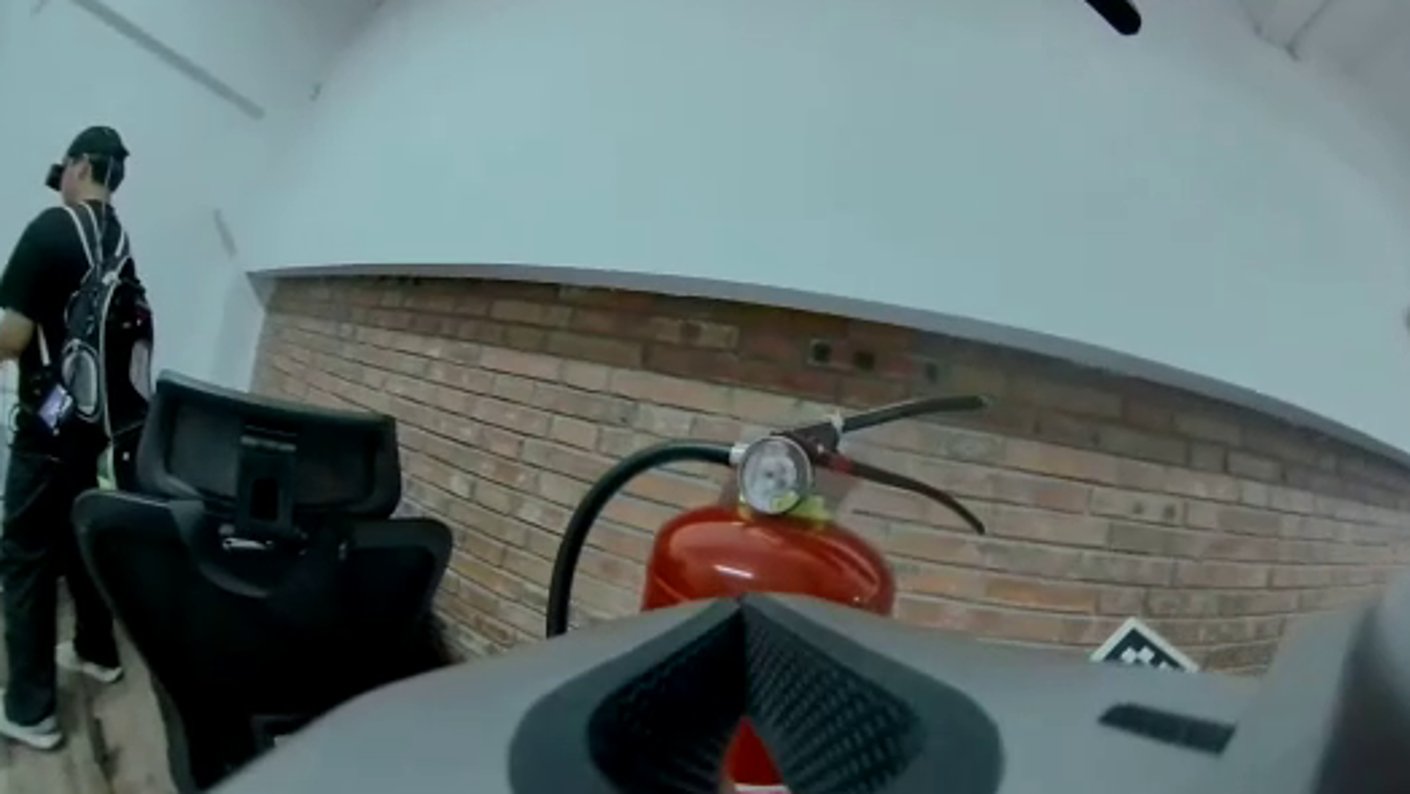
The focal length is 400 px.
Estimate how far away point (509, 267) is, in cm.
70.7
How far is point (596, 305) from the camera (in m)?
0.807
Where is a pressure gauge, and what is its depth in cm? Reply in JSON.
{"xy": [773, 466], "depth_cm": 19.1}
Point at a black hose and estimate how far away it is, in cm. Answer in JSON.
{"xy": [671, 453], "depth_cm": 23.5}
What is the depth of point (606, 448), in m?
0.755
